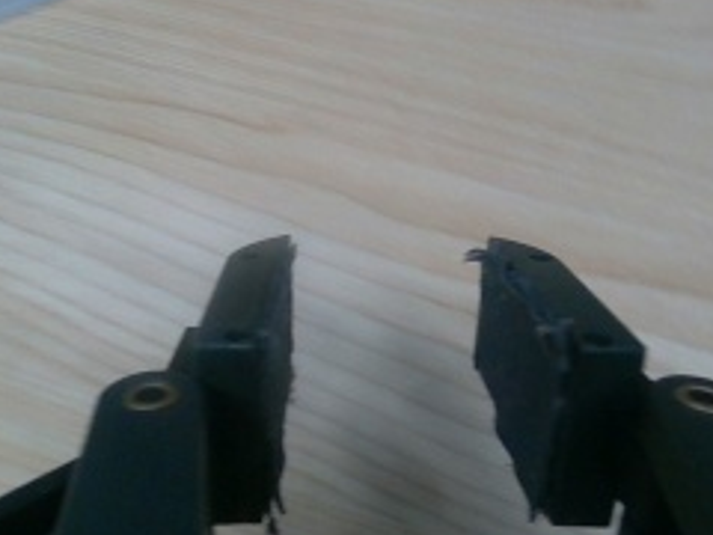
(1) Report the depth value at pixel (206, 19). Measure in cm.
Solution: 20.6
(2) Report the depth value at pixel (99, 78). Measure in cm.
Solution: 18.9
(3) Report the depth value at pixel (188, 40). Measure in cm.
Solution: 20.0
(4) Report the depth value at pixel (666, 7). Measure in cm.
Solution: 21.5
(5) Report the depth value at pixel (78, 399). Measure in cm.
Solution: 13.2
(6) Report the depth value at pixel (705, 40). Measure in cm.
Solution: 20.5
